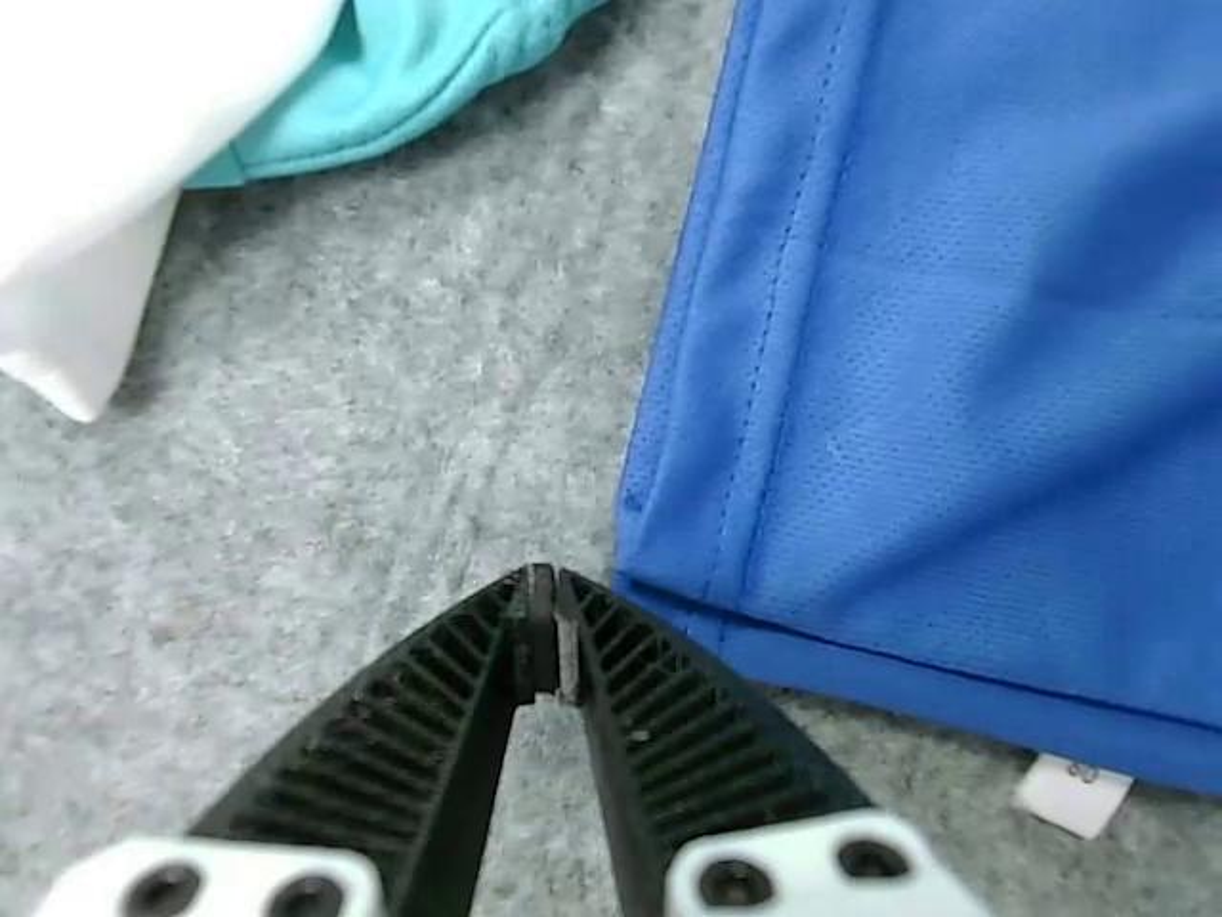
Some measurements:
Prompt: Find the true width of the tag. [meters]
Response: Approx. 0.015 metres.

Prompt: What's the depth of the blue shirt located at (x=955, y=344) in this frame? [meters]
Response: Approx. 0.129 metres.

Prompt: I need the actual distance from the tag located at (x=1074, y=788) to the teal shirt located at (x=422, y=79), not the on-screen one. [meters]
Response: Approx. 0.146 metres.

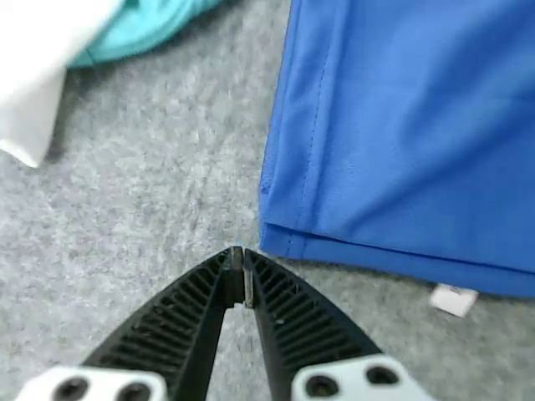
Prompt: Find the true width of the small white tag. [meters]
Response: Approx. 0.010 metres.

Prompt: What's the depth of the white shirt located at (x=41, y=58) in this frame? [meters]
Response: Approx. 0.127 metres.

Prompt: I need the actual distance from the small white tag located at (x=454, y=300) to the teal shirt located at (x=143, y=26), not the on-screen one. [meters]
Response: Approx. 0.152 metres.

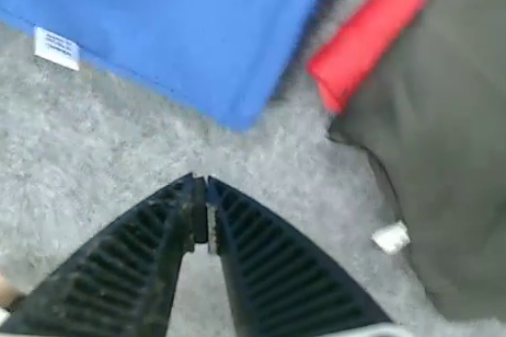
Prompt: Find the true width of the white label. [meters]
Response: Approx. 0.011 metres.

Prompt: What's the depth of the white label in this frame? [meters]
Response: Approx. 0.202 metres.

Prompt: I need the actual distance from the white label located at (x=57, y=46) to the red shirt located at (x=406, y=1), not the on-screen one. [meters]
Response: Approx. 0.139 metres.

